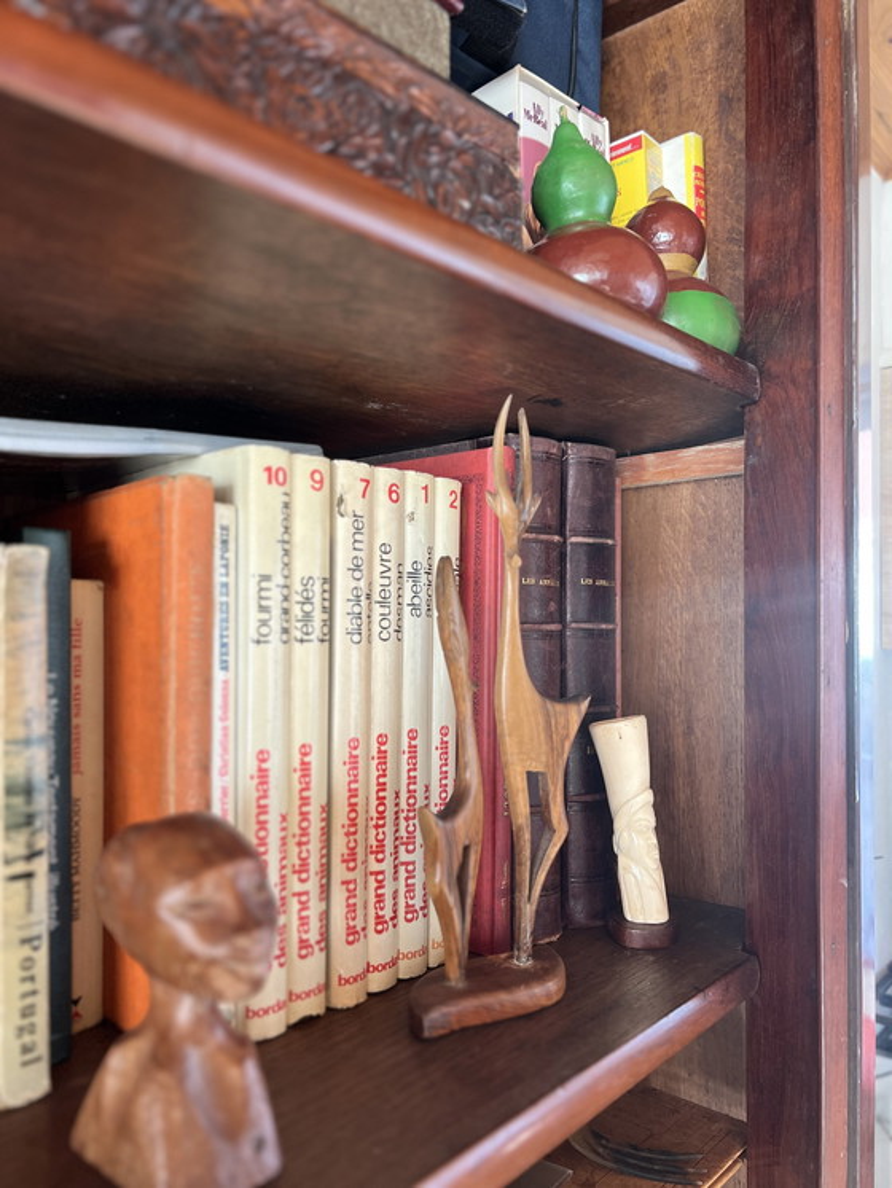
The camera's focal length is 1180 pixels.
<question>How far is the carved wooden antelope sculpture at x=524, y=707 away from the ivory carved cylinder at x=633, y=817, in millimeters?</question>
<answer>132 mm or so.</answer>
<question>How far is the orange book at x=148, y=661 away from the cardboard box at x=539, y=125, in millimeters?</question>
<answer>398 mm or so.</answer>
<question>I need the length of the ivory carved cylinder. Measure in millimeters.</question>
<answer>111 mm.</answer>
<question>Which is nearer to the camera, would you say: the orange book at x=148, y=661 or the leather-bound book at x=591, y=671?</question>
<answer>I'd say the orange book.</answer>
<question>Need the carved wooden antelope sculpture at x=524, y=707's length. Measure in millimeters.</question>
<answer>Probably 262 mm.</answer>
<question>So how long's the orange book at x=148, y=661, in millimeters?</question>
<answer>I make the orange book at x=148, y=661 about 229 mm.</answer>
